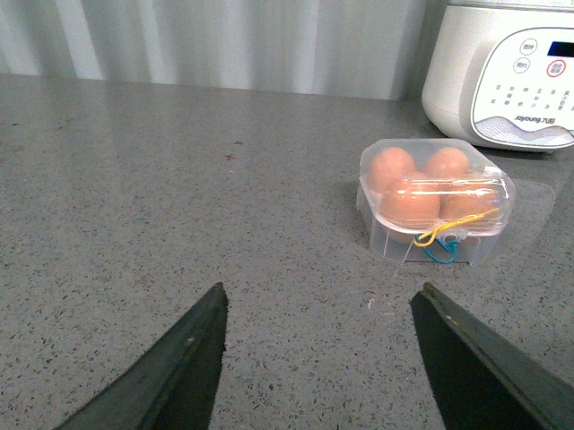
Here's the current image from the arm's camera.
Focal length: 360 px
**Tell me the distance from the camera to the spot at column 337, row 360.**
19.7 cm

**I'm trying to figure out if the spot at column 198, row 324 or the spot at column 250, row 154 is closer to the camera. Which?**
the spot at column 198, row 324

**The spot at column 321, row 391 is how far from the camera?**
18.2 cm

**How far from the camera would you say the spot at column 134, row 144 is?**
44.6 cm

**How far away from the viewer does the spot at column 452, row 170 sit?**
29.3 cm

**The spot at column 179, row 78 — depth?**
72.3 cm

